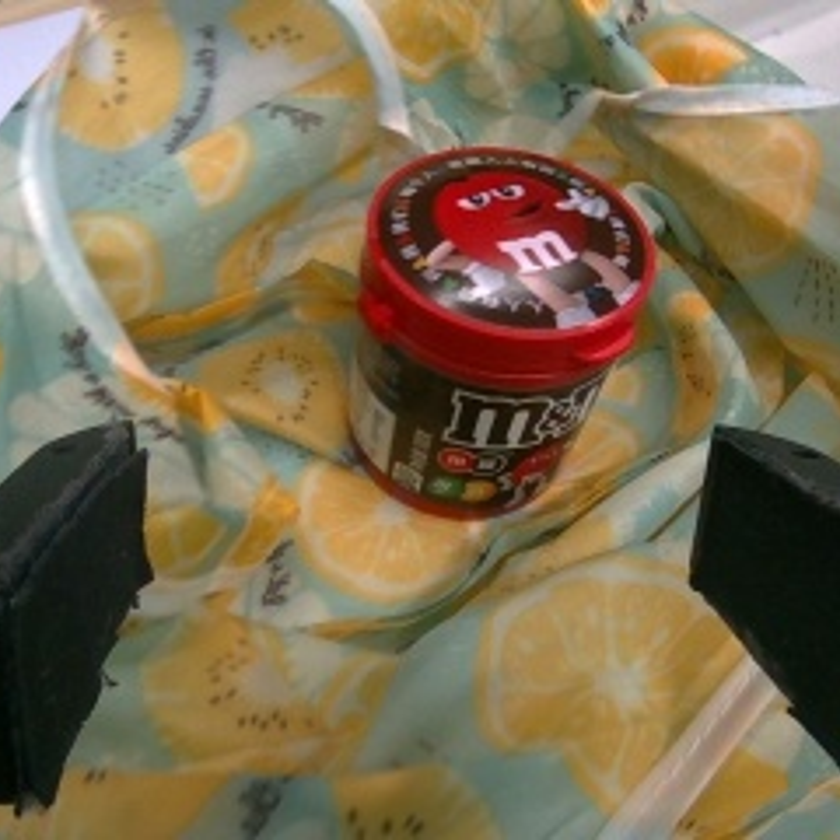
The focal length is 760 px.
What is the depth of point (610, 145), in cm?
23.7
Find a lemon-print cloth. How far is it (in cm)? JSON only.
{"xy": [397, 673], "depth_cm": 13.4}
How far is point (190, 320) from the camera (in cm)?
20.3
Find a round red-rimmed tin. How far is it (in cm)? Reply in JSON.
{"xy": [509, 257], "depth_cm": 15.9}
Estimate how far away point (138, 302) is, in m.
0.18
